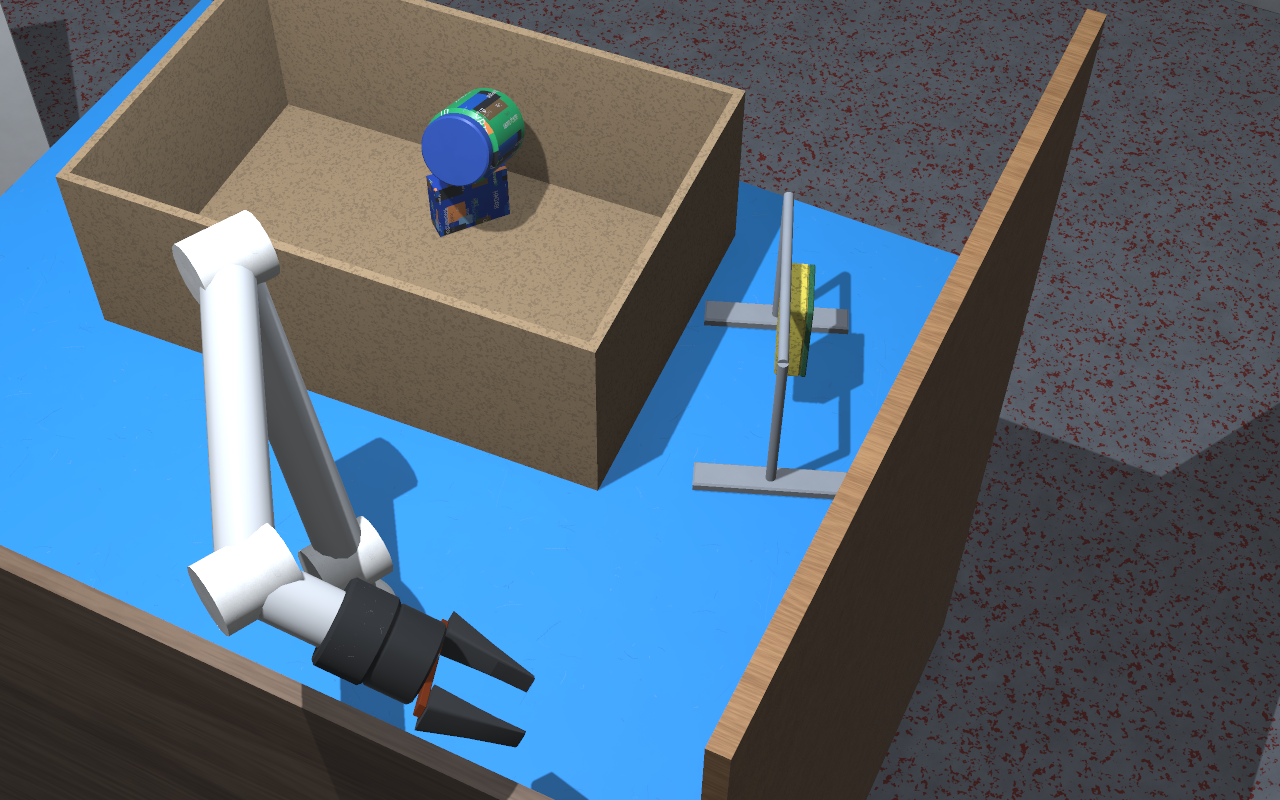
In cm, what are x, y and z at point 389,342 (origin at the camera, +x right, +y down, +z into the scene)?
(-25.2, -5.8, 177.7)

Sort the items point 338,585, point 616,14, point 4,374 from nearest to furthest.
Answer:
point 338,585 → point 4,374 → point 616,14

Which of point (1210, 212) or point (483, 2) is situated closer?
point (1210, 212)

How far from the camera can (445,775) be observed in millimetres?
1475

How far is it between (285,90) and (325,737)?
94.1 centimetres

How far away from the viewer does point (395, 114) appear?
2123 mm

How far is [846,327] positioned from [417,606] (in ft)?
1.879

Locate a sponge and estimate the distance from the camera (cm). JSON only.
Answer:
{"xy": [799, 318], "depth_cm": 176.8}

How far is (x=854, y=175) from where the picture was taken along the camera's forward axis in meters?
3.212

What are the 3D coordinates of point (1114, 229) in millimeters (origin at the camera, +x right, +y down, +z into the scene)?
(842, -302, 3130)

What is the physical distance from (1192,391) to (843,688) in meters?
1.424

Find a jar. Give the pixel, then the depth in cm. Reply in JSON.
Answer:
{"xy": [472, 137], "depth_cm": 190.1}

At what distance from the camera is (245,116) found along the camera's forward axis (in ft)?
6.889

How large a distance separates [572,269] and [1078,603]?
1.062m

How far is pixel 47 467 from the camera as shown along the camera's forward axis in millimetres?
1838

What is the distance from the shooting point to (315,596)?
4.304 feet

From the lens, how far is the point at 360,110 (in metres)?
2.144

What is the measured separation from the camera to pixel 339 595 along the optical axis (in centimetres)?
132.3

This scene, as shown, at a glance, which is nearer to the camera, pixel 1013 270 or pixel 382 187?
pixel 1013 270
